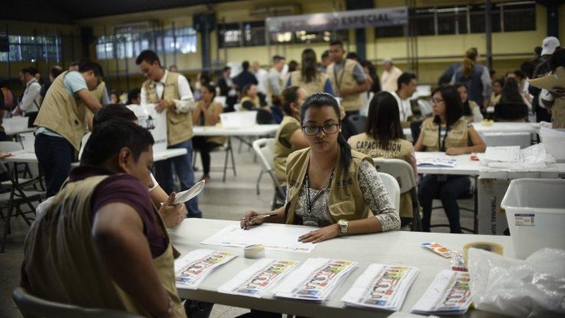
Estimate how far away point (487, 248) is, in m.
2.01
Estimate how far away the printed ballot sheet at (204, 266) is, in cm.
208.0
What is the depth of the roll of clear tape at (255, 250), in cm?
216.4
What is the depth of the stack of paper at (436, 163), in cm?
426.2
